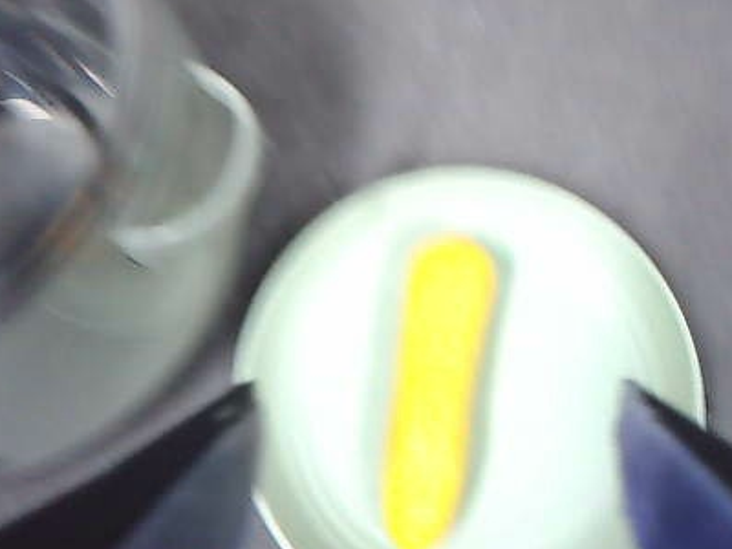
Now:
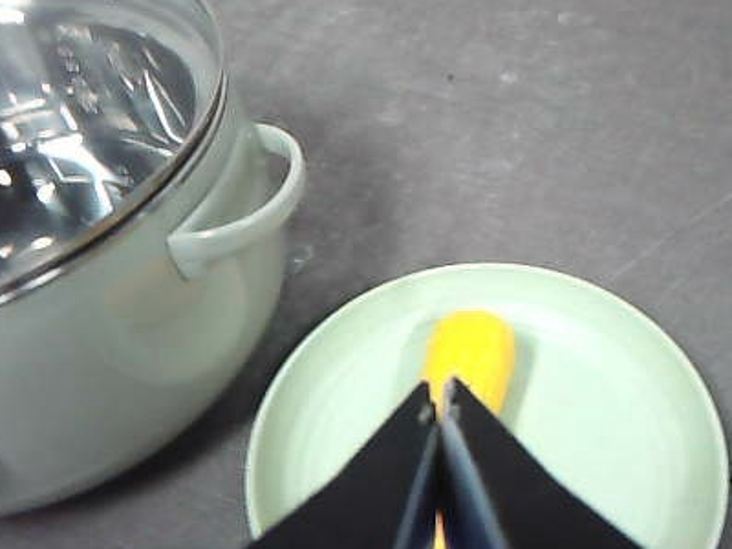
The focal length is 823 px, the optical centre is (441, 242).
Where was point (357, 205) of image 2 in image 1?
[311, 76]
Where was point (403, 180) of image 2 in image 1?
[360, 39]
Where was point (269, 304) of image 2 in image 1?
[231, 242]
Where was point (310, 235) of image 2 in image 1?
[264, 120]
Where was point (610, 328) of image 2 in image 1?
[593, 245]
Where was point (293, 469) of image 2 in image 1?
[277, 411]
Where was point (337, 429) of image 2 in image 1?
[316, 361]
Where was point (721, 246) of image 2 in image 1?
[712, 125]
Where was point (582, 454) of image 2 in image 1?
[563, 380]
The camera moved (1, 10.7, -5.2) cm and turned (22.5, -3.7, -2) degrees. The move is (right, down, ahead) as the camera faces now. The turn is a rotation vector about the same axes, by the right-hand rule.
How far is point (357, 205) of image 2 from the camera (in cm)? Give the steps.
In image 1: (311, 76)
Lens distortion: small
With the camera's turn undone = (311, 76) rotated by (-22.5, 3.7, 2) degrees = (366, 400)
Shift in y = 400 - 205 = 195 px
Pixels from centre = 400 - 242 = 158 px
Depth = (focal length * move down - pixels from centre * move ahead) / shift = (823 * 10.7 - 158 * (-5.2)) / 195 = (8806.1 - (-821.6)) / 195 = 9627.7 / 195 = 49.4 cm
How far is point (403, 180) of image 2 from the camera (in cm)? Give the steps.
In image 1: (360, 39)
Lens distortion: small
With the camera's turn undone = (360, 39) rotated by (-22.5, 3.7, 2) degrees = (416, 366)
Shift in y = 366 - 180 = 186 px
Pixels from centre = 366 - 242 = 124 px
Depth = (focal length * move down - pixels from centre * move ahead) / shift = (823 * 10.7 - 124 * (-5.2)) / 186 = (8806.1 - (-644.8)) / 186 = 9450.9 / 186 = 50.8 cm
